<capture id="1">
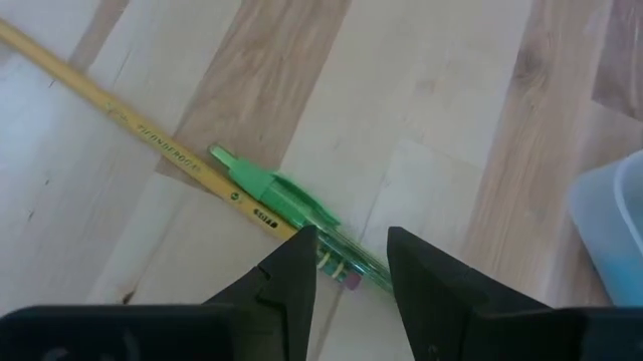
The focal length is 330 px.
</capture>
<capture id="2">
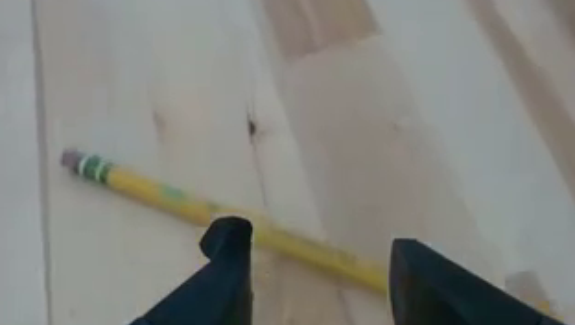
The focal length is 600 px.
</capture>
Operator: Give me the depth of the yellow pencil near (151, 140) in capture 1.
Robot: Approx. 13.4 cm
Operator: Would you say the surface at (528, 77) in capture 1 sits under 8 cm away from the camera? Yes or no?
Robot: No
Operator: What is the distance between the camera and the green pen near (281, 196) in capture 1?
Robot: Approx. 13.0 cm
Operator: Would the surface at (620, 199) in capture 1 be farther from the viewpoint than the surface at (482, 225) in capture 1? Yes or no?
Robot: No
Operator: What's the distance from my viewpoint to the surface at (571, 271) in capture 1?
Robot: Approx. 14.7 cm
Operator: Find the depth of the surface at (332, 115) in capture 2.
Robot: Approx. 20.7 cm
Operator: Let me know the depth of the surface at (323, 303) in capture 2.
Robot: Approx. 17.4 cm
